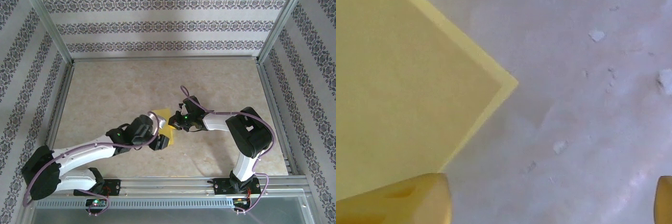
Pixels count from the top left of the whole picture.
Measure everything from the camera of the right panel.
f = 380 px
Prompt: how far is the sheet located at x=346, y=93 off the gripper centerline, left or right? I need it in millimetres.
Response: 82 millimetres to the left

Prompt: How far forward of the tool tip is the sheet located at x=346, y=93, along the tool axis? I need it in millimetres.
Response: 57 millimetres

